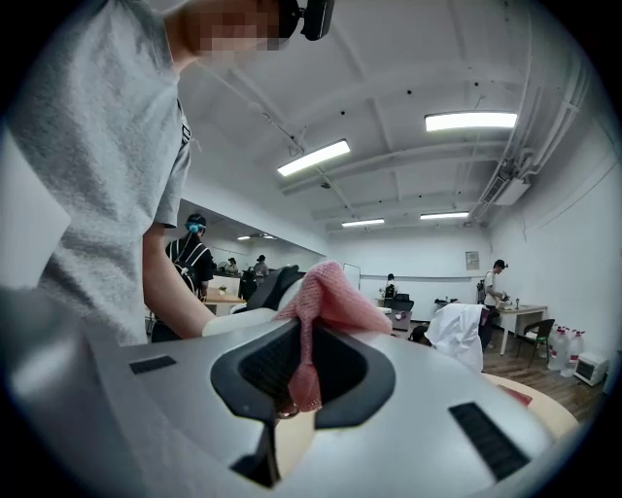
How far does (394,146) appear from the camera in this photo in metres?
2.205

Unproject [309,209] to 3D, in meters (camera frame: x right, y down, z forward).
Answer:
(-0.037, -1.184, 4.597)

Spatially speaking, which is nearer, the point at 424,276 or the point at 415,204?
the point at 415,204

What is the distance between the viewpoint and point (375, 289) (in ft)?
15.067

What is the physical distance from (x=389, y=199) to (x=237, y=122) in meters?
3.952

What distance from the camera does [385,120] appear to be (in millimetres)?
1788

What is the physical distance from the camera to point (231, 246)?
4749 mm

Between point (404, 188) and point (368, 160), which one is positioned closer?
point (368, 160)

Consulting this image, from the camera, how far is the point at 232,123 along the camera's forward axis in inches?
81.66

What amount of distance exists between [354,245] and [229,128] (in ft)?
16.426

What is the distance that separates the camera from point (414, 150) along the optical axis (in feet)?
6.806

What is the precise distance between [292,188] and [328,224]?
80.03 inches

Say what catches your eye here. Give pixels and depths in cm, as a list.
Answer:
- pink cloth (331, 302): 10.4 cm

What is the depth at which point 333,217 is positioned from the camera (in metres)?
4.766

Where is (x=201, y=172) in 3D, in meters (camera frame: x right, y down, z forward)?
(-2.243, -1.526, 2.426)

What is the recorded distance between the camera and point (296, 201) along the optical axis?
4572 millimetres

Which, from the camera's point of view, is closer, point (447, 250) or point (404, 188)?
point (404, 188)

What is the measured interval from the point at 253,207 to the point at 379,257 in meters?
4.215
